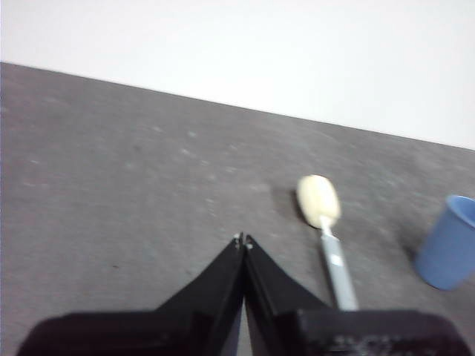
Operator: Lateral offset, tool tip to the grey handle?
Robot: 110 millimetres right
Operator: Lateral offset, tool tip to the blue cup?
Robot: 253 millimetres right
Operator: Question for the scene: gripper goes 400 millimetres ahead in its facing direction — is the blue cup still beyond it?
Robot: no
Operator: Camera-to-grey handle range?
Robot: 364 millimetres
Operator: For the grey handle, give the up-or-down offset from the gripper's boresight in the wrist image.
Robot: 175 millimetres down
